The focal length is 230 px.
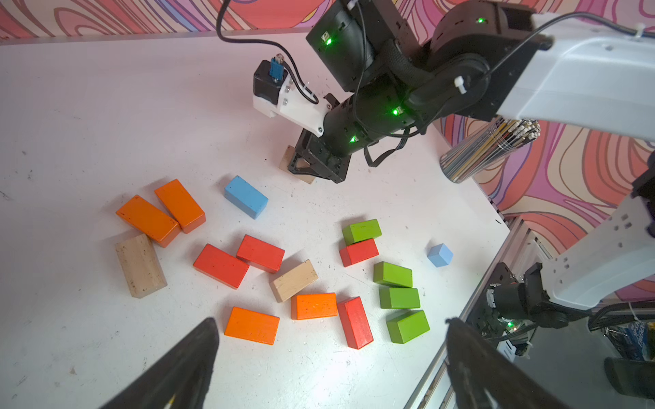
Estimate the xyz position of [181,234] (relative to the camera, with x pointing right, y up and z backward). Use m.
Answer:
(-0.197, -0.043, -0.307)

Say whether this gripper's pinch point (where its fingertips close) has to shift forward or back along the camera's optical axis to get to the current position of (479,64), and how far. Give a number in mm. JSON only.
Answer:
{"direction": "forward", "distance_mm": 77}

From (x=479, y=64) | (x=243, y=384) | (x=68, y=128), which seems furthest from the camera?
(x=68, y=128)

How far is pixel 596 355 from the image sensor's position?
56.0 centimetres

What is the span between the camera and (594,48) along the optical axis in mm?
159

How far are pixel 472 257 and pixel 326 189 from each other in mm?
371

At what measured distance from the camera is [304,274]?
1.059 feet

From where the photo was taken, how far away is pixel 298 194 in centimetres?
40.1

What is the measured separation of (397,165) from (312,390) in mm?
429

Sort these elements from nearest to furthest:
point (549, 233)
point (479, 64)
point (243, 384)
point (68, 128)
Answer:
point (479, 64) → point (243, 384) → point (68, 128) → point (549, 233)

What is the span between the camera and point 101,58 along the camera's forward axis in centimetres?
35.4

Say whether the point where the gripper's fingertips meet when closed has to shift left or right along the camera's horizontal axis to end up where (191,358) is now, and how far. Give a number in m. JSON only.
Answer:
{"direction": "left", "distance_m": 0.047}

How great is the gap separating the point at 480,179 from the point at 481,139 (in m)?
0.235

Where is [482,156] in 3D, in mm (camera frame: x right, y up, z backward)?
(348, 93, -519)

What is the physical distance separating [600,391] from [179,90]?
1050 millimetres

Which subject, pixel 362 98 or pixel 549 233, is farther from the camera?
pixel 549 233

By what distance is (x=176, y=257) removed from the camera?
295mm

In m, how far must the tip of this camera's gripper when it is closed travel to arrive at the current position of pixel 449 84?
0.194

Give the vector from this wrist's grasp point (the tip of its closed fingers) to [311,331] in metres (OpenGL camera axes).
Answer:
(-0.024, -0.124, -0.229)

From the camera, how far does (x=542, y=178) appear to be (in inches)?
23.21

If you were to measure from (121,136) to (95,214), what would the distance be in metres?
0.111

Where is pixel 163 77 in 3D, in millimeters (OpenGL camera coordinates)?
(-277, 194, -383)

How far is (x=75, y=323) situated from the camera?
0.778ft

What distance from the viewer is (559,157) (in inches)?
21.52

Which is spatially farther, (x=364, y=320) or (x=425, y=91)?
(x=364, y=320)

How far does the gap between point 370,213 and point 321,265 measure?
0.145m

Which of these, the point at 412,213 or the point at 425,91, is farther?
the point at 412,213
